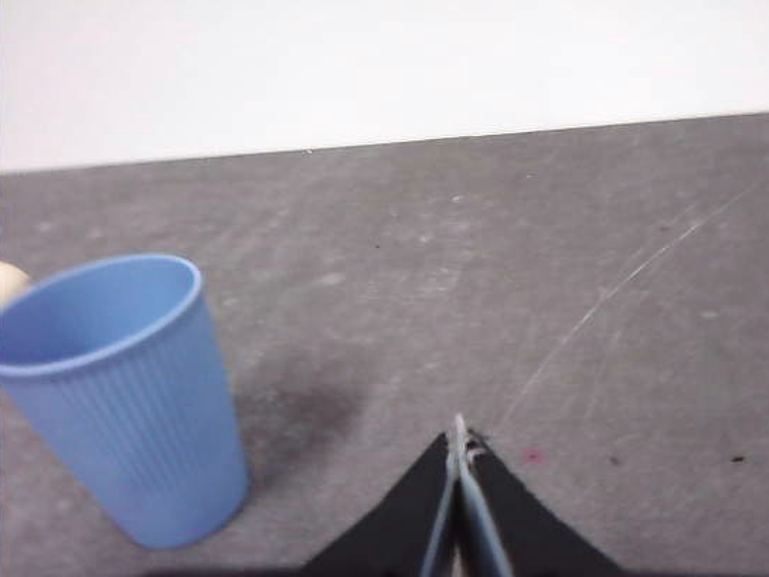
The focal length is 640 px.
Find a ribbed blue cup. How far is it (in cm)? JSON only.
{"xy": [109, 356], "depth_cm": 21.6}
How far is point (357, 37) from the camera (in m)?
0.684
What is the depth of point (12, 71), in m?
0.743
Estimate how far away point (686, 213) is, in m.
0.493
